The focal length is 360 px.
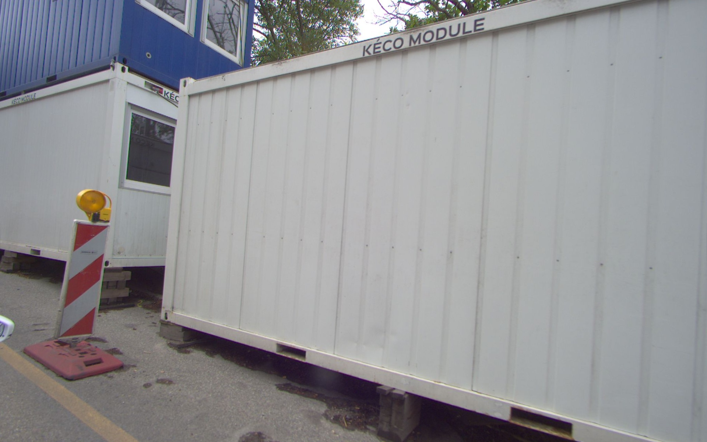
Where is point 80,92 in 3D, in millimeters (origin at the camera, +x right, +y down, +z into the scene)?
(-4234, -2055, 5605)

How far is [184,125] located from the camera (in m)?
4.29

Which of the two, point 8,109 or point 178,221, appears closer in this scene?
point 178,221

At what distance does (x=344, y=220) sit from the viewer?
3.16 m

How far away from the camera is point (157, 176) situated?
7.73 m

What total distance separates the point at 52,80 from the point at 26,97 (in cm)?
77

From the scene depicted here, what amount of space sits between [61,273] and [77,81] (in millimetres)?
3618

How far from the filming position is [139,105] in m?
5.44

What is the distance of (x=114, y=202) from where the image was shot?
17.0 feet

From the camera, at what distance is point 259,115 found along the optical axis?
3.71 meters

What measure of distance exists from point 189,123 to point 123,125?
1.76 m

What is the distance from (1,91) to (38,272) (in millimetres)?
3535

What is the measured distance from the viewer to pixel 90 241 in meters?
3.31

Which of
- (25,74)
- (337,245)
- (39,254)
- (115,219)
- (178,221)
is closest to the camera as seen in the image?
(337,245)

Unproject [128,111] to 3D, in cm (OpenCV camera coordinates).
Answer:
(-331, -168, 532)

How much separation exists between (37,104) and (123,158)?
2.63 metres

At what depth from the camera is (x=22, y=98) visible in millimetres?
6498

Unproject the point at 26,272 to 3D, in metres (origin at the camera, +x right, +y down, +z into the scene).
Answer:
(-5.88, 0.71, 6.51)

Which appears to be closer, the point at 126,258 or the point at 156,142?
the point at 126,258

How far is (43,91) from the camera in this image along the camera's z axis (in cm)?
614

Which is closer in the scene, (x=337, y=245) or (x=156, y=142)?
(x=337, y=245)

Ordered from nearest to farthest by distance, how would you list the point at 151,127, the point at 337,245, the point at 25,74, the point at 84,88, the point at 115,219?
the point at 337,245
the point at 115,219
the point at 84,88
the point at 25,74
the point at 151,127

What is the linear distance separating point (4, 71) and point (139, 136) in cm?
246
